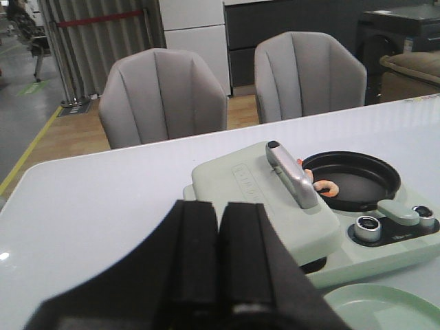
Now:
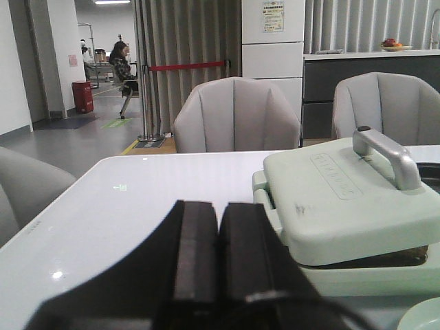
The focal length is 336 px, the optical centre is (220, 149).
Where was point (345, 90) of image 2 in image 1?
[263, 54]
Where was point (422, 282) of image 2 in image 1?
[322, 279]
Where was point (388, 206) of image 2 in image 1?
[293, 227]
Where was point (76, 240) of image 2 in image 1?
[22, 279]
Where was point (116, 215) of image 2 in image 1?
[57, 241]
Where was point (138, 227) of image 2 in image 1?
[82, 252]
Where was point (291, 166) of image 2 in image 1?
[216, 181]
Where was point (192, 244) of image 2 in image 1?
on the gripper
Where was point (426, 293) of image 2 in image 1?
[327, 284]
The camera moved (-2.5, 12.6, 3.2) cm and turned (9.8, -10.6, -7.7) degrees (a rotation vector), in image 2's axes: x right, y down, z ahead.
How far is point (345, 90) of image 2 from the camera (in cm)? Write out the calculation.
In image 1: (263, 54)
Lens distortion: small
Without the rotation = (263, 54) rotated by (-9.8, 10.6, 7.7) degrees = (335, 122)
Disparity in y = 122 - 90 = 32 px
Pixels from centre = 122 - 149 = -27 px
Depth = (focal length * move down - pixels from centre * move ahead) / disparity = (336 * 12.6 - (-27) * 3.2) / 32 = (4233.6 - (-86.4)) / 32 = 4320 / 32 = 135.0 cm
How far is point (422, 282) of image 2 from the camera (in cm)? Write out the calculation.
In image 1: (322, 279)
Lens distortion: small
Without the rotation = (322, 279) rotated by (-9.8, 10.6, 7.7) degrees = (382, 384)
Disparity in y = 384 - 282 = 102 px
Pixels from centre = 384 - 149 = 235 px
Depth = (focal length * move down - pixels from centre * move ahead) / disparity = (336 * 12.6 - 235 * 3.2) / 102 = (4233.6 - 752) / 102 = 3481.6 / 102 = 34.1 cm
